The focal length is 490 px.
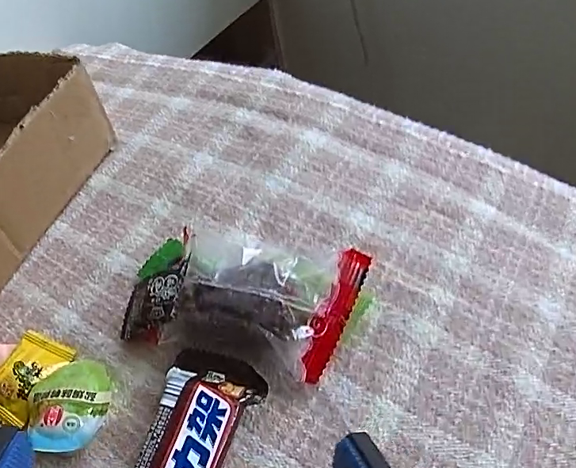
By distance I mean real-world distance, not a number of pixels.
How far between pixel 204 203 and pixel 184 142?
2.08 inches

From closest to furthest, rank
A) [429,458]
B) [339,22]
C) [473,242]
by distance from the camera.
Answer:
[429,458], [473,242], [339,22]

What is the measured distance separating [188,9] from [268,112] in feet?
1.133

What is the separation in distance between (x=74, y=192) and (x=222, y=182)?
86 mm

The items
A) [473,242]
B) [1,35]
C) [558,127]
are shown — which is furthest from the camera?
[558,127]

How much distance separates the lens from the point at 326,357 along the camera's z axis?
0.181 metres

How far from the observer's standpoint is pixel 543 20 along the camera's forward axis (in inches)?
19.77

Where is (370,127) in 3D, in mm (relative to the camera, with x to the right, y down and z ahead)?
(48, -60, 271)

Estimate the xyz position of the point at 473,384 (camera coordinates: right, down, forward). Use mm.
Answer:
(77, 56, 179)

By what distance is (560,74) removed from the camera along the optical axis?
53.6 cm

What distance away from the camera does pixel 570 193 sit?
9.23 inches

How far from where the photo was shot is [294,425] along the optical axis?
17.5cm

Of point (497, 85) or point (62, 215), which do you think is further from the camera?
point (497, 85)

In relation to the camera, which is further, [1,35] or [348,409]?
[1,35]

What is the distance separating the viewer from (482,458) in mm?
161

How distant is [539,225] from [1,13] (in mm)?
419

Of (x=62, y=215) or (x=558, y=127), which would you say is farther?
(x=558, y=127)

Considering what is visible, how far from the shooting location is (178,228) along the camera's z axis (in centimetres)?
24.0

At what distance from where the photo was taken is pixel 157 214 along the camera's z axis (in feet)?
0.812

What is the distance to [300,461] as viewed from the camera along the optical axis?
0.167 meters

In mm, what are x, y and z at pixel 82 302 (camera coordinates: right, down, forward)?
(-98, 31, 217)

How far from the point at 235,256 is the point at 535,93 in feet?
1.858

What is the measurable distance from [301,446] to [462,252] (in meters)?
0.114
